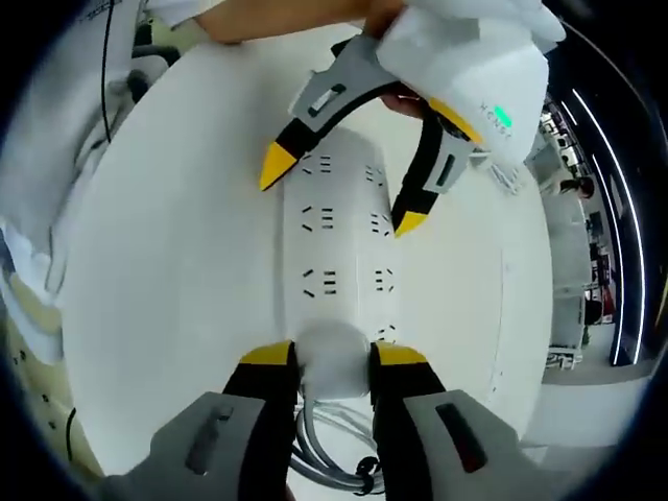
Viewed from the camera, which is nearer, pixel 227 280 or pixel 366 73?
pixel 366 73

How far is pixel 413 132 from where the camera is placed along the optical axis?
0.874 ft

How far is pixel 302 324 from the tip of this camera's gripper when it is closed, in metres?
0.04

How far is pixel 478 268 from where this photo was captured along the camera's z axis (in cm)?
26.8

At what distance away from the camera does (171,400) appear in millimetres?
106

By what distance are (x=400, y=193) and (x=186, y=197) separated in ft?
0.56

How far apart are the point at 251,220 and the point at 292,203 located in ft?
0.12

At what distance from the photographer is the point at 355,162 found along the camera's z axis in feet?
0.56

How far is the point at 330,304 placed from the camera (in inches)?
5.64

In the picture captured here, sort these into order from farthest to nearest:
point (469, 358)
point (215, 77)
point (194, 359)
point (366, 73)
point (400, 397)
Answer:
point (469, 358), point (215, 77), point (194, 359), point (366, 73), point (400, 397)

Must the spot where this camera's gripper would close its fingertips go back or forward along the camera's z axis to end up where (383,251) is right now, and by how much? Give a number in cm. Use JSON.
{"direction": "forward", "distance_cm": 4.1}

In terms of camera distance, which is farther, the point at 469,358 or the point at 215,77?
the point at 469,358

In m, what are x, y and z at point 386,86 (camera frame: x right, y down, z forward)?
(0.028, -0.087, 0.091)

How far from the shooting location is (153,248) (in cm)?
12.6

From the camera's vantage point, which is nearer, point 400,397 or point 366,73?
point 400,397

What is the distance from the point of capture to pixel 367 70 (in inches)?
3.32

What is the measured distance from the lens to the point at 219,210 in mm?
152

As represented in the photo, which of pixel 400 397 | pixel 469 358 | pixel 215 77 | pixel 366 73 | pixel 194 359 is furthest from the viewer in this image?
pixel 469 358

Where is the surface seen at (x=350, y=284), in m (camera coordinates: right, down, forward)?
(0.012, 0.024, 0.150)

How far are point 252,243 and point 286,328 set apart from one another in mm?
67

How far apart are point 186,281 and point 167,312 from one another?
29 millimetres

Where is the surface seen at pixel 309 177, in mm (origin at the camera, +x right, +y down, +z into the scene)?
(-18, -54, 159)

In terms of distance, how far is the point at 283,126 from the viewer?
18.7 centimetres

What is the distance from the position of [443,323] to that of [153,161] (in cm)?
33.6

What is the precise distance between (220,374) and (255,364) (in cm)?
8.5

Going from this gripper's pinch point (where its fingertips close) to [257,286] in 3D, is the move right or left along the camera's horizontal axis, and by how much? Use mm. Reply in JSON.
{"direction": "left", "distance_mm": 67}

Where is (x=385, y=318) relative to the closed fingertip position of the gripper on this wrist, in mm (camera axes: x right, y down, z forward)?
(29, -2, 32)
